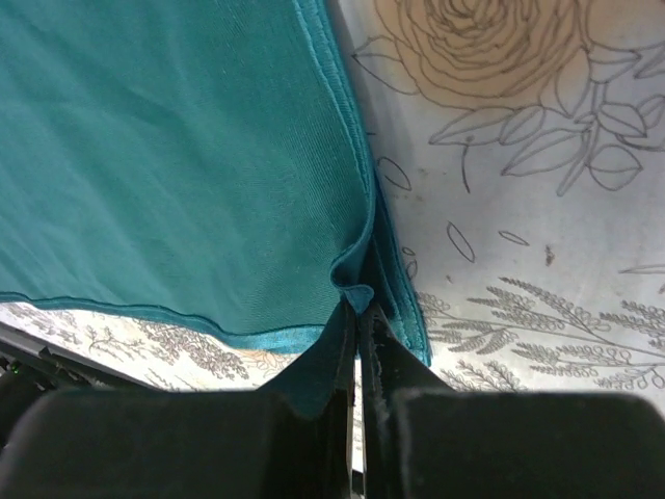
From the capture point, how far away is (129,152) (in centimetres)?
16.1

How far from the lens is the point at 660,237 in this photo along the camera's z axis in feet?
0.287

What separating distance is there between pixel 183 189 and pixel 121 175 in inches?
1.26

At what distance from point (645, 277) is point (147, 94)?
0.142 meters

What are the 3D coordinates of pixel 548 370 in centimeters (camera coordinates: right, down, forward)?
(6.4, 3.6, 12.8)

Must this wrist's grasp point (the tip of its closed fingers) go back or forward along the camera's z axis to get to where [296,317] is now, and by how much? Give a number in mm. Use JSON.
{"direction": "forward", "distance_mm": 27}

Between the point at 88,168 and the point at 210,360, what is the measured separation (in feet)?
0.388

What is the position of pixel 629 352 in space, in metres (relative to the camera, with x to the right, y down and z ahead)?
(0.076, 0.026, 0.109)

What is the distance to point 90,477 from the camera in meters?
0.031

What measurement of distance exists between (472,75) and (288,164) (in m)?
0.057

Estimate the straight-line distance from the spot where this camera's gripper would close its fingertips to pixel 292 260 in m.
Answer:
0.028

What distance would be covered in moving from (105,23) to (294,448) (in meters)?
0.132

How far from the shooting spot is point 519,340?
0.126m

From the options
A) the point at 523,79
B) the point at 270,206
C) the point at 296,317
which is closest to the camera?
the point at 523,79

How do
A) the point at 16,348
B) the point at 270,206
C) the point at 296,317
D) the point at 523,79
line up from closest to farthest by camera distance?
1. the point at 523,79
2. the point at 270,206
3. the point at 296,317
4. the point at 16,348

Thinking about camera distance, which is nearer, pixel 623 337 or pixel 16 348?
pixel 623 337

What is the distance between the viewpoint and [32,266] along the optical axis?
289 millimetres

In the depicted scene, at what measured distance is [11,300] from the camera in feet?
1.175

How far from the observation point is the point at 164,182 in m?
0.162

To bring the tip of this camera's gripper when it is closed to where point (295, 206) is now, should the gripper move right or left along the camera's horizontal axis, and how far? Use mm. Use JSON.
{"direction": "left", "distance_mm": 20}

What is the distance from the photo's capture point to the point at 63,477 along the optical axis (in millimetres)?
31

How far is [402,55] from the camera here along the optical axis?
0.091m

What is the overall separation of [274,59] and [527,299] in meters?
0.088

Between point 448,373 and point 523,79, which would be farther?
point 448,373

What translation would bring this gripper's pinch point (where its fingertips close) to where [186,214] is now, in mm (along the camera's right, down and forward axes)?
(-62, -33, 19)

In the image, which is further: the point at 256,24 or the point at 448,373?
the point at 448,373

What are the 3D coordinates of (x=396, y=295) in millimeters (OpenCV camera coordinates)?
(20, 14, 137)
